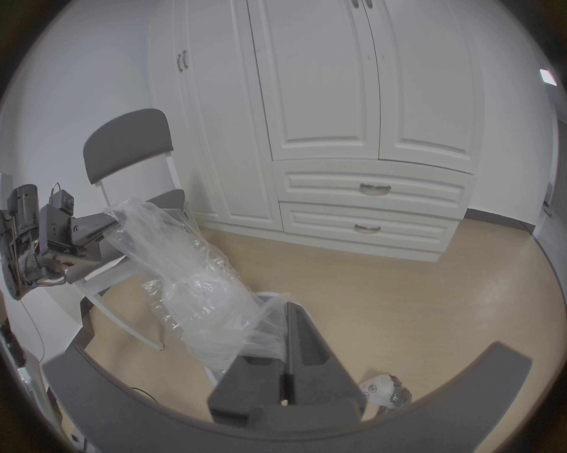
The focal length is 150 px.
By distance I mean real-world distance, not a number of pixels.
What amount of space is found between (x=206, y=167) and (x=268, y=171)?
38.2 cm

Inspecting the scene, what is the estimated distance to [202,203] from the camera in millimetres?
947

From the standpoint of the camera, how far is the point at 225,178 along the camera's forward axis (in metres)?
0.747

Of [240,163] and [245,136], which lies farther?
[240,163]

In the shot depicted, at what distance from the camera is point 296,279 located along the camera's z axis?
0.641 m

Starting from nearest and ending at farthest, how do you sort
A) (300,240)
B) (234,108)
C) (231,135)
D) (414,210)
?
(414,210) → (234,108) → (231,135) → (300,240)

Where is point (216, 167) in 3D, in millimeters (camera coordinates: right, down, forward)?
(-349, -309, 727)

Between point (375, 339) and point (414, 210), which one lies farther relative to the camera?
point (414, 210)

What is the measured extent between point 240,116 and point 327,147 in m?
0.374

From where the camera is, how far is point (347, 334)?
413 mm

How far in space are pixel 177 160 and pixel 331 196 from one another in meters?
0.951

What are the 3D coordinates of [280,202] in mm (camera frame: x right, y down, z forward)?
(-16, -112, 706)

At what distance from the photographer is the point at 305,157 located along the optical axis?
1.769 ft

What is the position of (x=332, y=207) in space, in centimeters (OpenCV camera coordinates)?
(20.3, -8.1, 61.2)

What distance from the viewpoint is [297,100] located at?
1.414 ft

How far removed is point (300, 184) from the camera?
60.6 cm

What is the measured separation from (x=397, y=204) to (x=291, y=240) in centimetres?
54.0

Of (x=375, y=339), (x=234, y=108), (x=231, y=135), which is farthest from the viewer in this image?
(x=231, y=135)

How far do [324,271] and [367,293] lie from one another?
0.679 feet

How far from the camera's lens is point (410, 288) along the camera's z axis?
19.20 inches

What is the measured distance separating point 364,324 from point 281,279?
375 millimetres

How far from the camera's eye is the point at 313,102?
1.373ft

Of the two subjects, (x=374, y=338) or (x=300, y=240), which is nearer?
(x=374, y=338)
